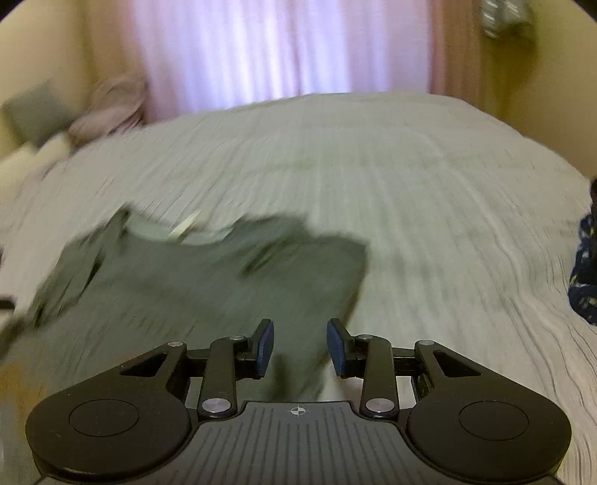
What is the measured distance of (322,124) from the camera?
0.651m

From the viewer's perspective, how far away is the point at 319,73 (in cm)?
133.8

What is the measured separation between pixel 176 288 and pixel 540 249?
0.411 m

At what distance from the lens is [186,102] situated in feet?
4.740

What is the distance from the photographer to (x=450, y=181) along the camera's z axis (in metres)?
0.371

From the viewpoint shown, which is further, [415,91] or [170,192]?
[415,91]

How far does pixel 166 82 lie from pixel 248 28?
608 millimetres

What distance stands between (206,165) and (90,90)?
69.18 inches

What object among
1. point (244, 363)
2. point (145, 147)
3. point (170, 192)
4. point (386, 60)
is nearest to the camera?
point (244, 363)

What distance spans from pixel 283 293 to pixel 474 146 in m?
0.539

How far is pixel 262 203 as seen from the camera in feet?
1.207

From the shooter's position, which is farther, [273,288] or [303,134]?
[303,134]

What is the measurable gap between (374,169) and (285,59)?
1.328m

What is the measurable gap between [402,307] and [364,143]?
15.87 inches

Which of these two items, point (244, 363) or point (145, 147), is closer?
point (244, 363)

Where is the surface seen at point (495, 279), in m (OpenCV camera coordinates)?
(0.189, 0.020, 0.224)

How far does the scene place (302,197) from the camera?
0.372 m

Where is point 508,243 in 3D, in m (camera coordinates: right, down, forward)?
(0.240, -0.017, 0.257)

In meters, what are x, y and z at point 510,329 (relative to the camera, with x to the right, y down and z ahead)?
(0.176, 0.059, 0.180)

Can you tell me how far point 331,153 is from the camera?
0.483m

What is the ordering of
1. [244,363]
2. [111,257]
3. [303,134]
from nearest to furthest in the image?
[244,363] → [111,257] → [303,134]

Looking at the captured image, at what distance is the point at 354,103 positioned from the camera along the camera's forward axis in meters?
0.823

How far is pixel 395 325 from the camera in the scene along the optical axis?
0.672 feet
